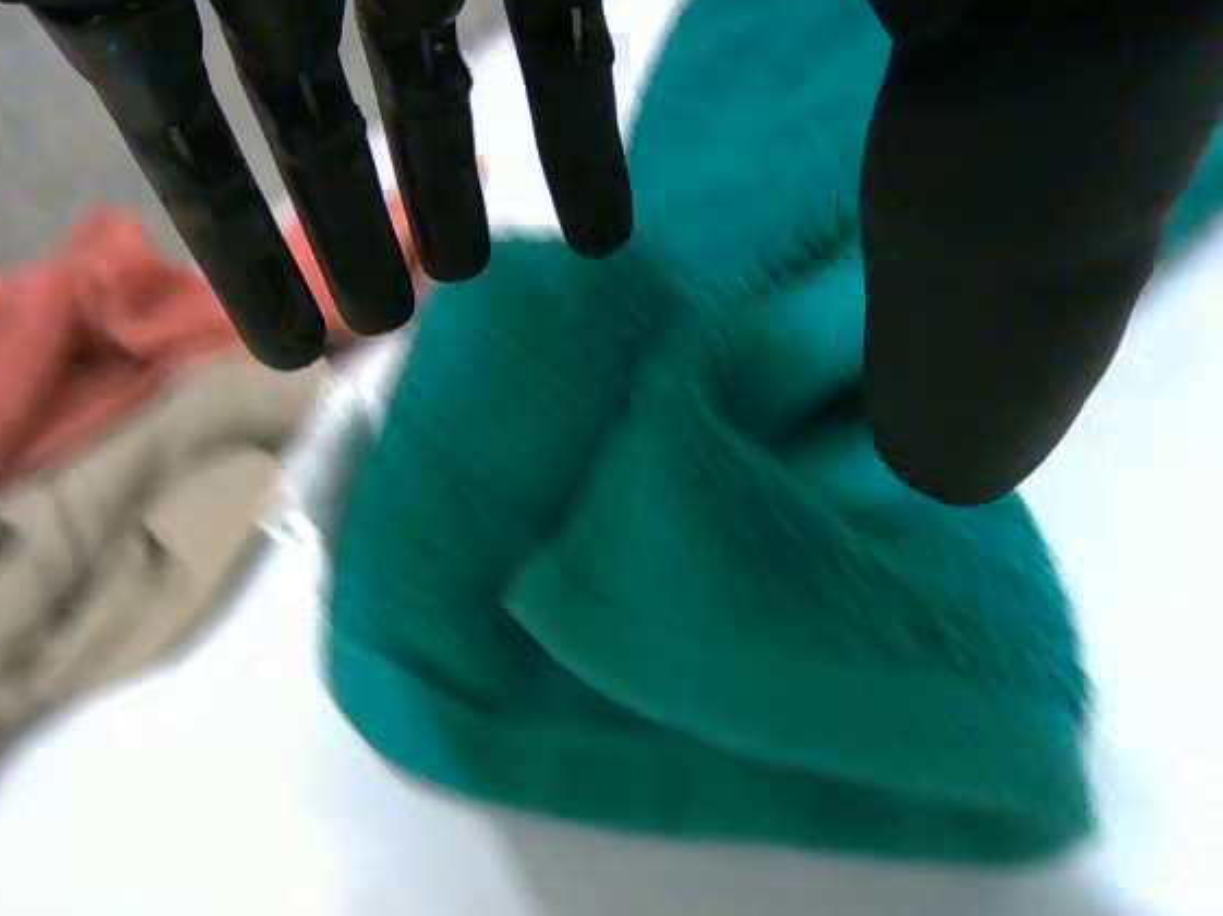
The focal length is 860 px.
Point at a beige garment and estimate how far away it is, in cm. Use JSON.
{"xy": [97, 563], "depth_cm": 28.4}
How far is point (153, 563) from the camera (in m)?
0.284
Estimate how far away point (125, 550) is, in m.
0.285
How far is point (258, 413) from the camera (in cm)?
31.8
